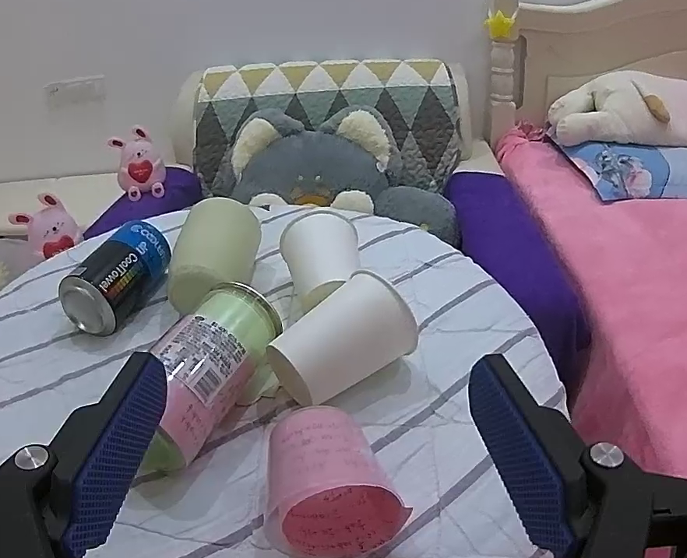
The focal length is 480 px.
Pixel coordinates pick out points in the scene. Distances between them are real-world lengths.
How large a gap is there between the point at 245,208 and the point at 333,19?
2.996 ft

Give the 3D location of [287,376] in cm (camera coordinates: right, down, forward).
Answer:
(-3.6, 6.5, 31.3)

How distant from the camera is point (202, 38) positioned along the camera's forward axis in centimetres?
117.1

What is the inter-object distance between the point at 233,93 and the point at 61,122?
0.686 metres

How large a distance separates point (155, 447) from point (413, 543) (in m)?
0.155

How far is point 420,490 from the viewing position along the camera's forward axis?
260mm

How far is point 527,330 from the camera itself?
1.266 feet

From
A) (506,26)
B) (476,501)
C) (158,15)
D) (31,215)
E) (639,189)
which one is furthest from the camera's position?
(158,15)

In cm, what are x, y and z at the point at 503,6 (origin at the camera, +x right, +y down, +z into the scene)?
(41.4, -67.2, 102.2)

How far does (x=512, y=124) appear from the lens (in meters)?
1.209

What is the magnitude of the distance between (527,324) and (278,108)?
0.889 metres

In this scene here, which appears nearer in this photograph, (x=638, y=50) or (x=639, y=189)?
(x=639, y=189)

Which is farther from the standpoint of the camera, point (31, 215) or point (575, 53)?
point (575, 53)

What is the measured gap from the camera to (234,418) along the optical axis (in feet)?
1.035

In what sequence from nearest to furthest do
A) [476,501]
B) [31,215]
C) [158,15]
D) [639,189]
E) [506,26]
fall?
[476,501] → [31,215] → [639,189] → [506,26] → [158,15]

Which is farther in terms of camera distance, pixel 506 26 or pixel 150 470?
pixel 506 26

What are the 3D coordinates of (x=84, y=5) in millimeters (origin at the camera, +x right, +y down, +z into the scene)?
(-766, -802, 1107)

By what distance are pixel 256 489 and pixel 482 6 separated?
4.036 feet

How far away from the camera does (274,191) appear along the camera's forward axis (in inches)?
39.83

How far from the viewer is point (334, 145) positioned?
101.2cm

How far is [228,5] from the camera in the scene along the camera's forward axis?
3.657ft

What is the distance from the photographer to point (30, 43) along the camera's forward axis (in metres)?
1.170

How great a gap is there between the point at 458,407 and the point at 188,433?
0.572 ft
